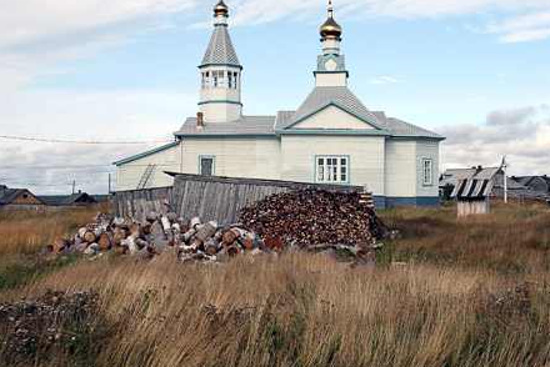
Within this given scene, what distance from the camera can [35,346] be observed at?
5.83 metres

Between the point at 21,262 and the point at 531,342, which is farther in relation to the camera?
the point at 21,262

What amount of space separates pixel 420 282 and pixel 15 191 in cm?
7323

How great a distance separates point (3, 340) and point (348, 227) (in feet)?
37.8

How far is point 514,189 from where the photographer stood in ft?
189

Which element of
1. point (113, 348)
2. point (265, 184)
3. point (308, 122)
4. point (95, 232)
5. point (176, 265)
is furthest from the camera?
point (308, 122)

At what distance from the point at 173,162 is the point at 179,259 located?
2200 cm

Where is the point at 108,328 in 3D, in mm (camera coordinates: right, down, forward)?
(-1571, 1367, 6226)

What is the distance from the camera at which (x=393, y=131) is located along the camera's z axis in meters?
33.6

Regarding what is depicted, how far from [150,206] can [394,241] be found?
6.86 m

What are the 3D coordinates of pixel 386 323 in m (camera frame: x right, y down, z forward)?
(1.10, 1.38, 6.41)

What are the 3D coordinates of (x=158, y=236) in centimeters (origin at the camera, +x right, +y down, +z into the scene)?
(-269, 122, 1508)

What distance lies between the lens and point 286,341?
6037mm

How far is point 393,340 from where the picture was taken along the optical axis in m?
5.98

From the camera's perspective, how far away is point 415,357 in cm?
557

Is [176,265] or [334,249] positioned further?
[334,249]

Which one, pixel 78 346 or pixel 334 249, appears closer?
pixel 78 346

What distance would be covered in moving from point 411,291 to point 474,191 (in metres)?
19.0

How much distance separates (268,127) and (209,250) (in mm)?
21119

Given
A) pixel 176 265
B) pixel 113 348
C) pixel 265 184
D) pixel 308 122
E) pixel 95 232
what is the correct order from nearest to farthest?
pixel 113 348 → pixel 176 265 → pixel 95 232 → pixel 265 184 → pixel 308 122

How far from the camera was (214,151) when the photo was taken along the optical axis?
34.2 meters

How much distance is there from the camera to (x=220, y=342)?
5.83m

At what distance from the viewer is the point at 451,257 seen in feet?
42.3
